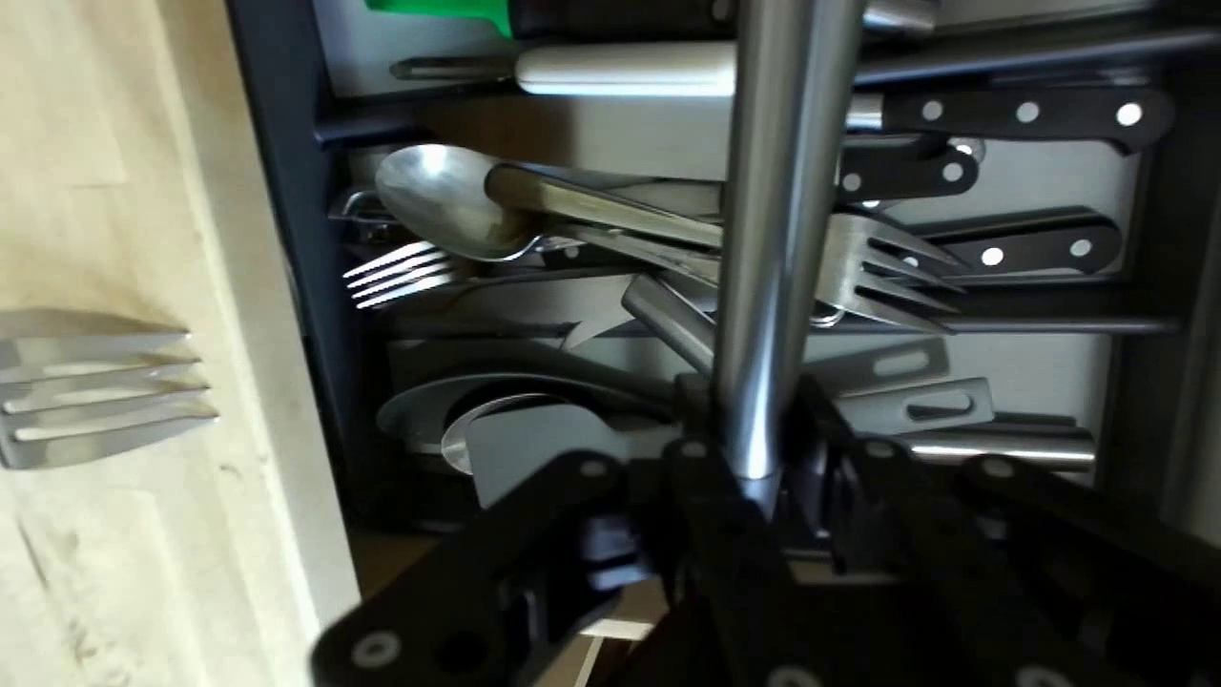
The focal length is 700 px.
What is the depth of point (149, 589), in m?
0.244
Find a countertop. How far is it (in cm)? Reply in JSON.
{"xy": [105, 230], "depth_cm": 20.9}
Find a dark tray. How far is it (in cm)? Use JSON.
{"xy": [292, 144], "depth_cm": 35.1}
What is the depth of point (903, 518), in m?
0.099
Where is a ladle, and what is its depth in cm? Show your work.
Pixel: (782, 239)
Edges: (723, 248), (821, 257)
Span in the image = sqrt((821 - 723)^2 + (257 - 248)^2) = 98 px
True span: about 1.8 cm
Depth = focal length * true span / span in the image = 700 * 1.8 / 98 = 12.9 cm
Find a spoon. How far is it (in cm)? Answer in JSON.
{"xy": [444, 199], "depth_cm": 33.7}
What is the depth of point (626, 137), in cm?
31.8
